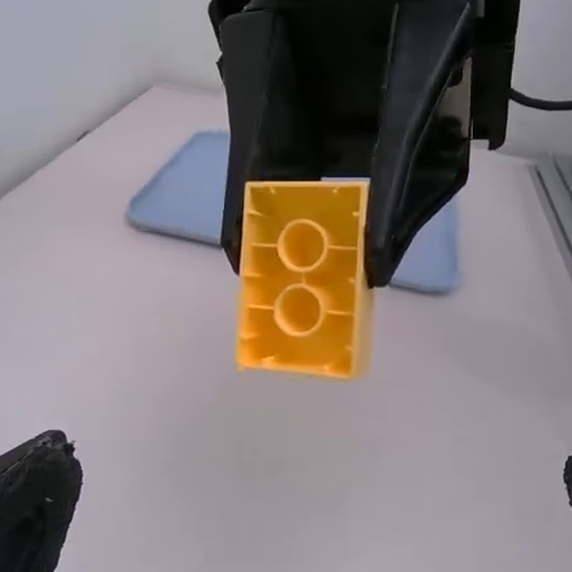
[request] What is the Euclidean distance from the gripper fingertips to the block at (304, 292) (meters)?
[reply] 0.043 m
